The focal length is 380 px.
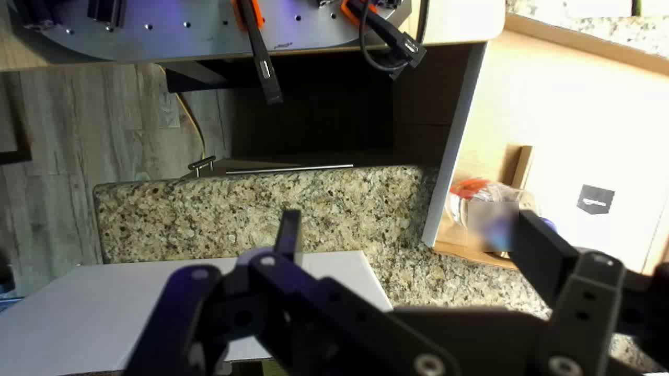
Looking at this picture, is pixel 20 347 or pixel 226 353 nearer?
pixel 226 353

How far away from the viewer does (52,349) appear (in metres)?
0.313

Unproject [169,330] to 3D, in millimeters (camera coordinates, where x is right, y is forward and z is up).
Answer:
(-38, 87, -32)

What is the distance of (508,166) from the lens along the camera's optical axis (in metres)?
0.555

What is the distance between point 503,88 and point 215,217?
17.24 inches

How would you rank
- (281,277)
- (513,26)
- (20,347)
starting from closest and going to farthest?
(281,277)
(20,347)
(513,26)

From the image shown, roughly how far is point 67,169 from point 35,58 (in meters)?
0.976

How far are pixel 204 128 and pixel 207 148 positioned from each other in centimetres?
6.7

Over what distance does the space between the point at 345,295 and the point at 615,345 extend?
2.424 ft

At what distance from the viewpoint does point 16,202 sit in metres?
1.250

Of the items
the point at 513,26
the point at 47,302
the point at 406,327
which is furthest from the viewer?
the point at 513,26

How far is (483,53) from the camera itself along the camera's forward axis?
19.67 inches

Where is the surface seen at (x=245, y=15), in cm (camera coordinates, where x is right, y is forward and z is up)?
(-9.7, 40.4, 18.3)

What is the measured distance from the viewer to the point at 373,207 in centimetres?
55.0

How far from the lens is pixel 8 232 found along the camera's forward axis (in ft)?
4.138

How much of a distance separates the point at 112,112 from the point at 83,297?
993 mm

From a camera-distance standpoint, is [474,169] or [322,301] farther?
[474,169]

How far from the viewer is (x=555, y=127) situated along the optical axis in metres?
0.550

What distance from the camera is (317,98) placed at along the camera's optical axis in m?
1.278

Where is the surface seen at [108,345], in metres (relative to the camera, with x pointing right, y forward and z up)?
(-0.188, 0.316, -0.130)

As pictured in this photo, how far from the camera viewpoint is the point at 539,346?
0.075 metres

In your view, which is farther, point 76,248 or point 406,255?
point 76,248

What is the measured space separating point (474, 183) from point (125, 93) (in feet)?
3.754
